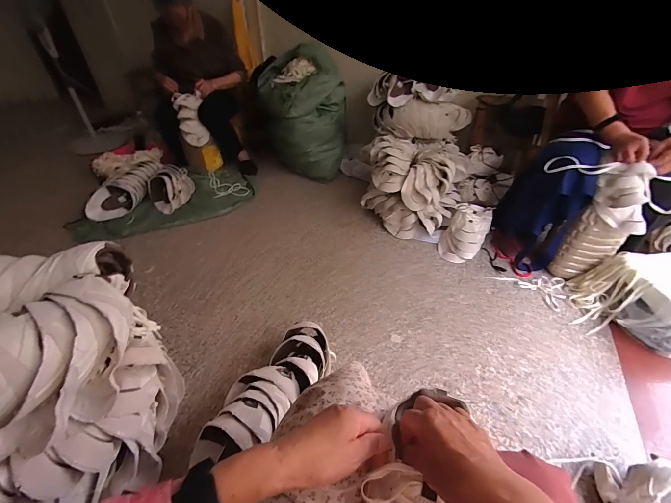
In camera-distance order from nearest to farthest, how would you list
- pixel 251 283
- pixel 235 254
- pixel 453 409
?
1. pixel 453 409
2. pixel 251 283
3. pixel 235 254

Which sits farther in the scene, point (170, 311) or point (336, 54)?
point (336, 54)

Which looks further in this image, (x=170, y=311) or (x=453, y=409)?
(x=170, y=311)

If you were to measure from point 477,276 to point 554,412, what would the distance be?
50.8 cm

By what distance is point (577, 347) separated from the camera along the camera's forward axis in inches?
38.15

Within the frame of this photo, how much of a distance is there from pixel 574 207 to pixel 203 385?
1.304m

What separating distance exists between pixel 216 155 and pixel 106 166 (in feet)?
1.745

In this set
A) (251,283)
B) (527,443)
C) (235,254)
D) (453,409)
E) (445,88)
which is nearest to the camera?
(453,409)

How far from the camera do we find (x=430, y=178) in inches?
51.66

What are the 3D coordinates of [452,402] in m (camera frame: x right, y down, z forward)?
(0.139, 0.179, 0.371)

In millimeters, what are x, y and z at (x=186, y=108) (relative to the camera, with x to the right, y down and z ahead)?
(-722, -691, 1514)

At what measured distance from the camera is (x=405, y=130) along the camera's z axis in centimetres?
166.9

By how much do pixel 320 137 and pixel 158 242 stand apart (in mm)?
918

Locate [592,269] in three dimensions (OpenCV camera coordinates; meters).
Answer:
(0.923, 0.064, 1.125)

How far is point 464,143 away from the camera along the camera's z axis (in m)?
1.915

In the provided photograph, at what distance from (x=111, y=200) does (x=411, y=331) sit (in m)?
1.389

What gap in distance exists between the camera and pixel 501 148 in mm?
1552

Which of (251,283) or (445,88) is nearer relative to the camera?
(251,283)

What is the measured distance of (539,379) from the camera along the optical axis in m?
0.887

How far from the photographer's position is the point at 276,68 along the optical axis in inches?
69.11

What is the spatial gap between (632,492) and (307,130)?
1.615 metres

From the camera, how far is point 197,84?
5.188 feet

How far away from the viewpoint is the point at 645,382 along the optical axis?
2.942 ft
